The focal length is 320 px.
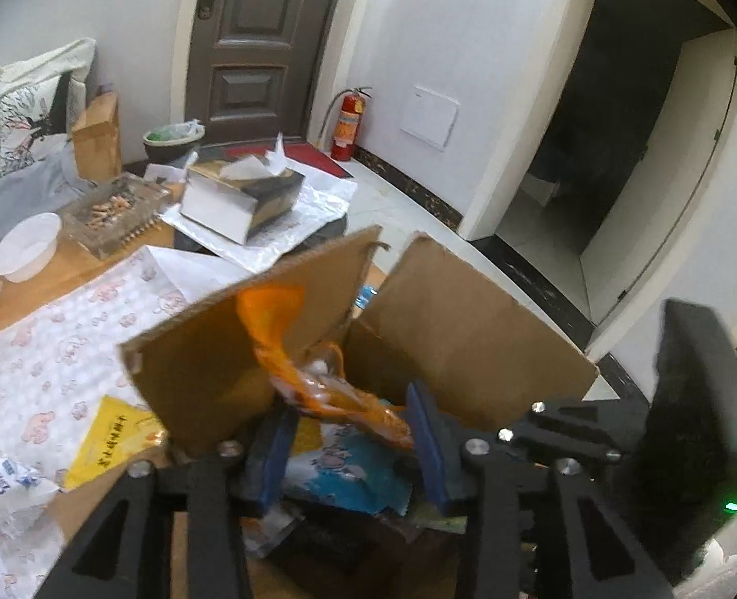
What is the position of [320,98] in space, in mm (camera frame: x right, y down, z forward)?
(-307, -1357, 1796)

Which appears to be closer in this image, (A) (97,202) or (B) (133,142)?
(A) (97,202)

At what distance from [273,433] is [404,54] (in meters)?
1.94

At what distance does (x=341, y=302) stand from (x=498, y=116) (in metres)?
1.46

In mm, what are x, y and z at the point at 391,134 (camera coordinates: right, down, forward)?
(146, -982, 1701)

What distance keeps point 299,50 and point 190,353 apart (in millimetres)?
2179

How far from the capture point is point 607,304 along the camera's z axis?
1.32m

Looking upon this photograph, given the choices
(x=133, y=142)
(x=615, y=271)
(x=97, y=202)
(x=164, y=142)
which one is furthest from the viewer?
(x=615, y=271)

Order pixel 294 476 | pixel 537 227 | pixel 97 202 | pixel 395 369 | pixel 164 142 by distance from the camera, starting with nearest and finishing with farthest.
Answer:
pixel 294 476 → pixel 395 369 → pixel 97 202 → pixel 164 142 → pixel 537 227

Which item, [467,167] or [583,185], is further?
[583,185]

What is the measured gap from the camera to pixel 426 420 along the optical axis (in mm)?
94

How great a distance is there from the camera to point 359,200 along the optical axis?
1.60 meters

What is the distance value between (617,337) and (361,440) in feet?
4.58

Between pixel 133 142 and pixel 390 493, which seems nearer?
pixel 390 493

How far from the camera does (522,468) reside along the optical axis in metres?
0.07

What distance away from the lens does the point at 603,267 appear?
1534mm

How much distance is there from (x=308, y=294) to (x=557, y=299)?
1656 mm

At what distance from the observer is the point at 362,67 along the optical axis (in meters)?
1.59

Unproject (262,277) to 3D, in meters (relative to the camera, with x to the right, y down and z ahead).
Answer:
(-0.039, -0.008, 0.112)

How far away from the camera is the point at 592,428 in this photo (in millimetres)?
122

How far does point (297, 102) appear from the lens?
182.0cm

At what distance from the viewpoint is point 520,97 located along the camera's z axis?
1.06 meters

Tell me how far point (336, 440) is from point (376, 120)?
197.2cm
